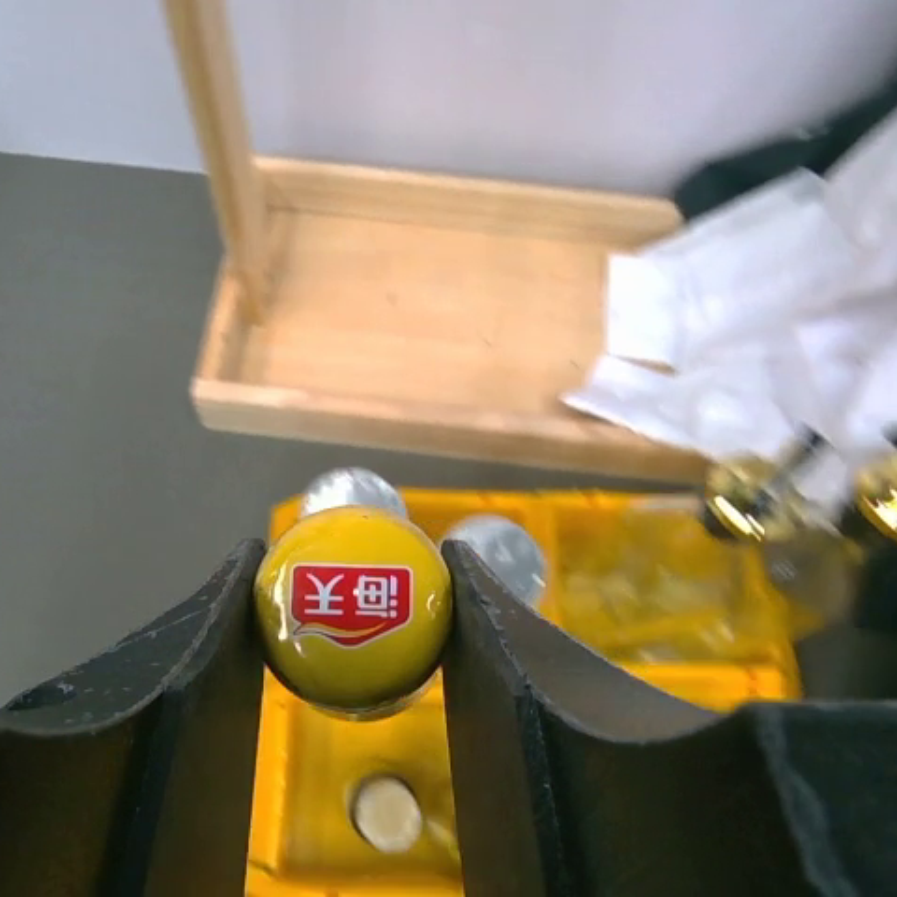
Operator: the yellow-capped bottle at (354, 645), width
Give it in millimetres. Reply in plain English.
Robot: A grasp on the yellow-capped bottle at (354, 645) requires a jaw opening of about 31 millimetres.
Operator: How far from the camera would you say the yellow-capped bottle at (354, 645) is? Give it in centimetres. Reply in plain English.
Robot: The z-distance from the camera to the yellow-capped bottle at (354, 645) is 11.3 centimetres.
